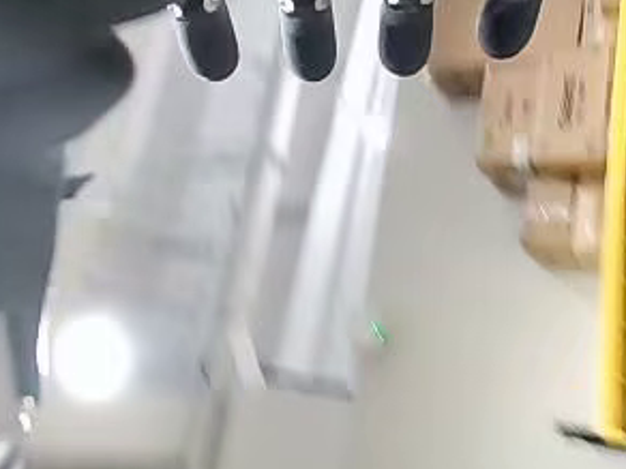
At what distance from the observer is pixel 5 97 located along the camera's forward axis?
56 millimetres

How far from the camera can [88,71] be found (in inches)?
2.32

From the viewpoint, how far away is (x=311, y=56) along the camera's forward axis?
18.9 centimetres

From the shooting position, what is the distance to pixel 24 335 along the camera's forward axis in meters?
0.121

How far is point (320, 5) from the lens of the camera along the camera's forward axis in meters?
0.168

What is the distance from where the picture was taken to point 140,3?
0.059m

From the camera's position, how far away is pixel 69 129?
0.065 metres
